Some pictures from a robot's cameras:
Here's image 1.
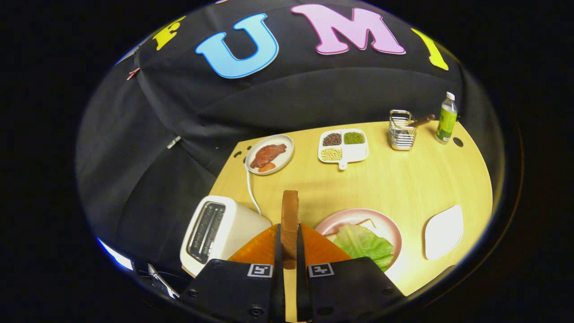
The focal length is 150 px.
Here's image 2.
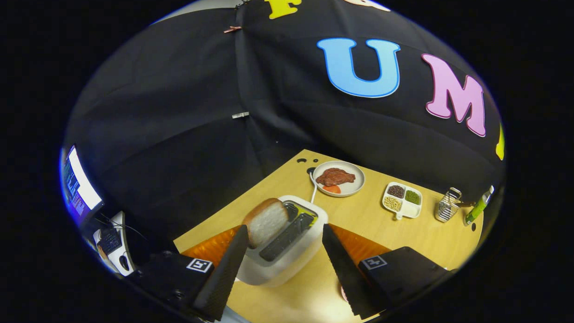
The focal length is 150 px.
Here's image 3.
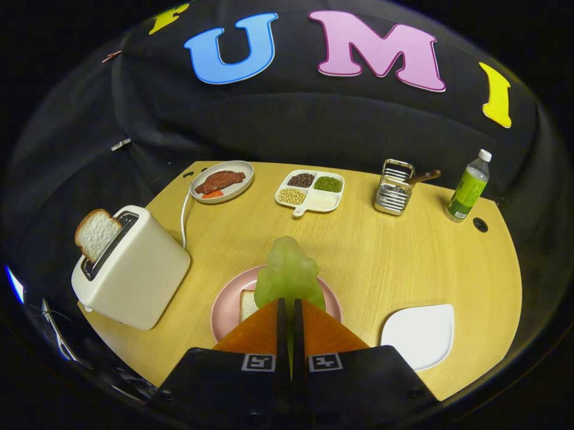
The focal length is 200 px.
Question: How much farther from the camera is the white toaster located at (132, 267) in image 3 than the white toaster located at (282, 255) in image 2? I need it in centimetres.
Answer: 3.2

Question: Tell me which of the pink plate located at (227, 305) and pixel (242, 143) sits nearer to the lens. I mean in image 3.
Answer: pink plate located at (227, 305)

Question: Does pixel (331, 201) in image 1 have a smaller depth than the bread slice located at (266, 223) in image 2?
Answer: No.

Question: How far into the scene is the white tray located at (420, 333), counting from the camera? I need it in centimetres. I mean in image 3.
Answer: 20.2

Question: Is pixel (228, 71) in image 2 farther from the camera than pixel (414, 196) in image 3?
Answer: Yes.

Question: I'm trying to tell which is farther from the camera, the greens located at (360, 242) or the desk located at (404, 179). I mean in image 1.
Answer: desk

